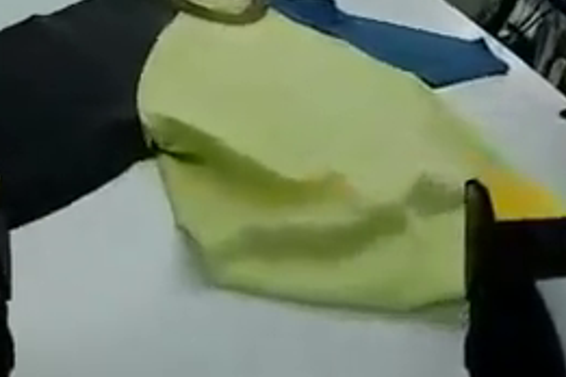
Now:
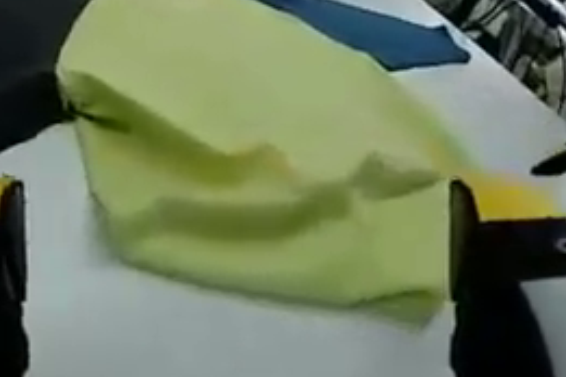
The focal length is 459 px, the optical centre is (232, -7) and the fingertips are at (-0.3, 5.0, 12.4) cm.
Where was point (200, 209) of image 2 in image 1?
[276, 233]
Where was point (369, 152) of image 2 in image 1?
[420, 172]
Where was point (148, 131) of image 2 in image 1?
[222, 162]
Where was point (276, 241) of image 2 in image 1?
[343, 259]
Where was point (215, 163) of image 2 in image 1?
[286, 190]
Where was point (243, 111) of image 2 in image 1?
[304, 138]
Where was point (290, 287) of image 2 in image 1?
[356, 299]
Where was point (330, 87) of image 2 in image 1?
[380, 109]
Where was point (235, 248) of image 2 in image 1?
[308, 267]
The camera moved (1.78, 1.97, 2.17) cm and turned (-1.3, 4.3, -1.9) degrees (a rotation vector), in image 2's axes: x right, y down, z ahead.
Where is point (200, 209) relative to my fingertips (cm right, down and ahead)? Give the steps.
In image 1: (276, 233)
Lens distortion: too large to triangulate
Depth by eye ≈ 19.7 cm
Right of the camera ≈ -1.5 cm
Down from the camera ≈ 10.1 cm
From the fingertips = (right, down, depth) - fingertips = (-1.5, 10.1, 19.7) - (-0.3, 5.0, 12.4) = (-1.2, 5.1, 7.3) cm
Between the fingers? no
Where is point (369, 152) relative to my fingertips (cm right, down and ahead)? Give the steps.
In image 1: (420, 172)
Lens distortion: too large to triangulate
Depth by eye ≈ 27.0 cm
Right of the camera ≈ 8.7 cm
Down from the camera ≈ 10.2 cm
From the fingertips = (right, down, depth) - fingertips = (8.7, 10.2, 27.0) - (-0.3, 5.0, 12.4) = (9.0, 5.2, 14.6) cm
Between the fingers? no
